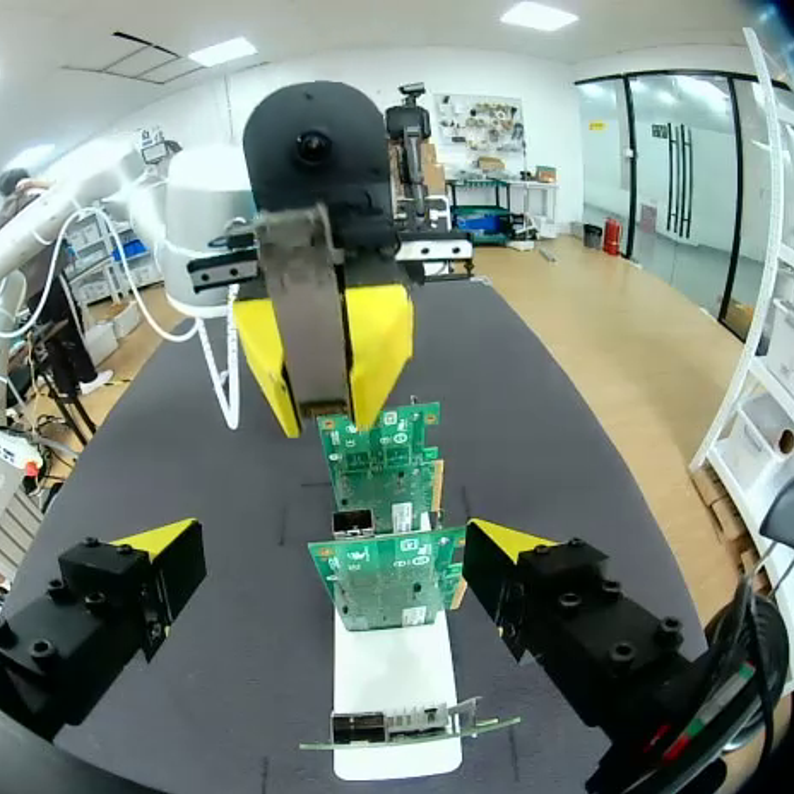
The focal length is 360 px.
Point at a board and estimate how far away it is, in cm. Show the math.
Position in the image: (387, 474)
Edge pixels: (330, 478), (442, 463)
Span in the image = sqrt((442 - 330)**2 + (478 - 463)**2) = 113 px
Real span ~ 6.7 cm
Distance from the camera = focal length * real span / span in the image = 360 * 6.7 / 113 = 21.3 cm
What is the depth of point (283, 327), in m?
0.077
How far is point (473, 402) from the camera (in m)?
0.400
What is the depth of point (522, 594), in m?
0.069
